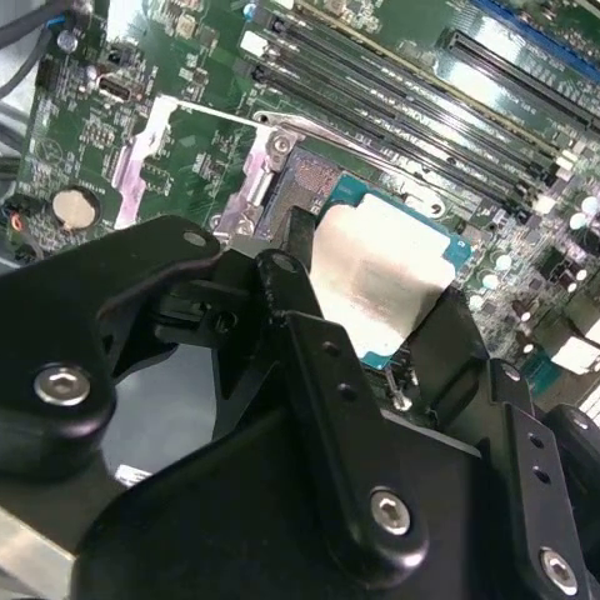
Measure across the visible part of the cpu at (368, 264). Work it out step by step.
Real size: about 4.3 cm
Edges: (317, 224), (426, 310)
Size in the image = sqrt((426 - 317)^2 + (310 - 224)^2) = 139 px
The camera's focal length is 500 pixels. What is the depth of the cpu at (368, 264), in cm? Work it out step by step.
Distance from the camera = focal length * real size / size in the image = 500 * 4.3 / 139 = 15.5 cm
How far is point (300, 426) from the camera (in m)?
0.075
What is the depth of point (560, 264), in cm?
25.8
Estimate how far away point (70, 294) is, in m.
0.074
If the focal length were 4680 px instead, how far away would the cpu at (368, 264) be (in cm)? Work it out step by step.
Distance from the camera = focal length * real size / size in the image = 4680 * 4.3 / 139 = 144.8 cm
